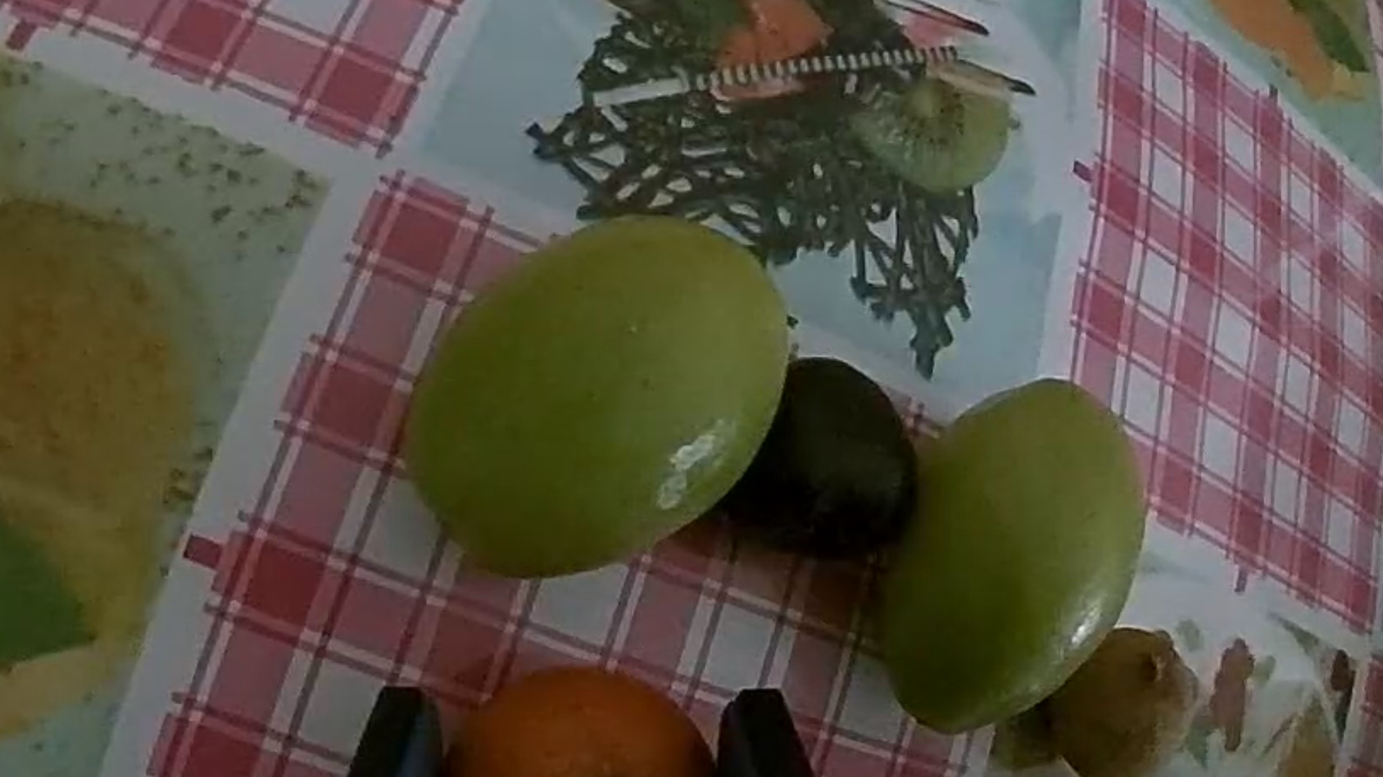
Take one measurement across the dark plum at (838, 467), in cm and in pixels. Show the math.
Physical size ≈ 2.7 cm
Endpoints: (795, 553), (879, 386)
Apparent size = √((879 - 795)² + (553 - 386)²) = 187 px
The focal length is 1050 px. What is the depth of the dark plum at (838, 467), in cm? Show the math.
Depth = focal length × physical size / apparent size = 1050 × 2.7 / 187 = 15.2 cm
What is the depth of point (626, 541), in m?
0.13
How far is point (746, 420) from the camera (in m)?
0.13
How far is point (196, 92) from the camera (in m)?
0.14
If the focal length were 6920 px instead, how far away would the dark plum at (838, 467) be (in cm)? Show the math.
Depth = focal length × physical size / apparent size = 6920 × 2.7 / 187 = 99.9 cm
